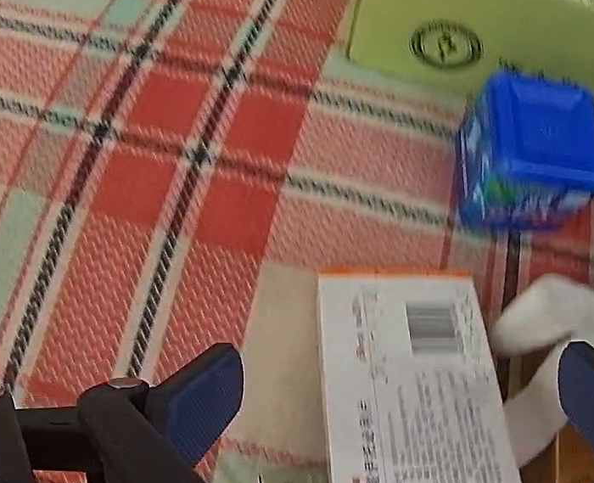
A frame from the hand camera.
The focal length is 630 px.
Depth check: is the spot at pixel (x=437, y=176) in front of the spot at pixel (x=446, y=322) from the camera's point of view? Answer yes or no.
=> No
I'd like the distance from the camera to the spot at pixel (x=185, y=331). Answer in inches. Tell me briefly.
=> Roughly 10.1 inches.
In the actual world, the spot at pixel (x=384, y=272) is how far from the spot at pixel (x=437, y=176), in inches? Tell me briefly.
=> That's roughly 2.3 inches.
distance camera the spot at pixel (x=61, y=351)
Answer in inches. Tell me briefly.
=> Estimated at 9.7 inches.
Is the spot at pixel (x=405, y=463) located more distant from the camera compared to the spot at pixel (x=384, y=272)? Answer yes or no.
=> No
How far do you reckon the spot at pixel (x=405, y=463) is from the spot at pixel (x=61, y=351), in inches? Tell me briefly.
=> Looks like 5.7 inches.
